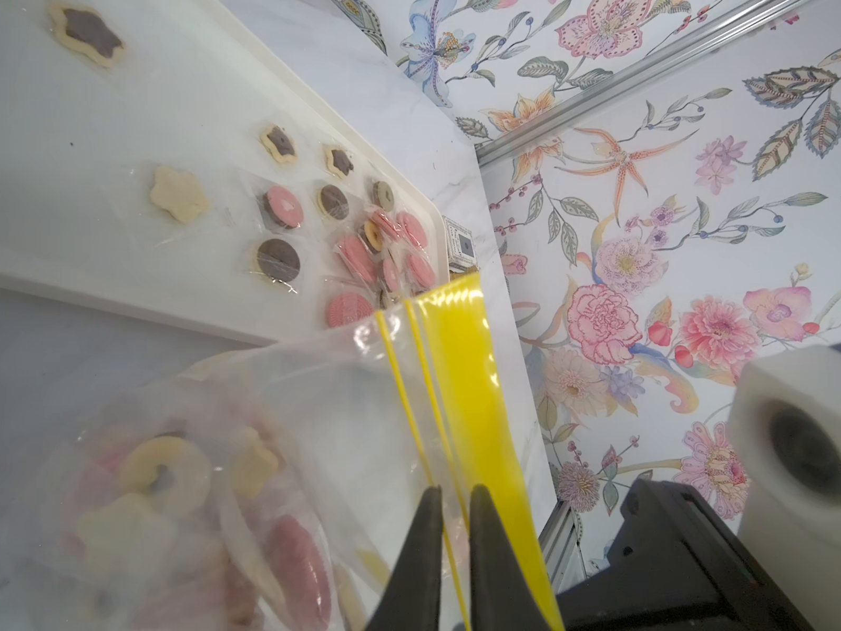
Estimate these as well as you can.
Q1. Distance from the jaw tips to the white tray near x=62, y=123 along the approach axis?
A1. Approx. 133 mm

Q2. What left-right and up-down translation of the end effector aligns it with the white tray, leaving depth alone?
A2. Left by 197 mm, then up by 85 mm

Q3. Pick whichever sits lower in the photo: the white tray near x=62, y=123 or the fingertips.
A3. The fingertips

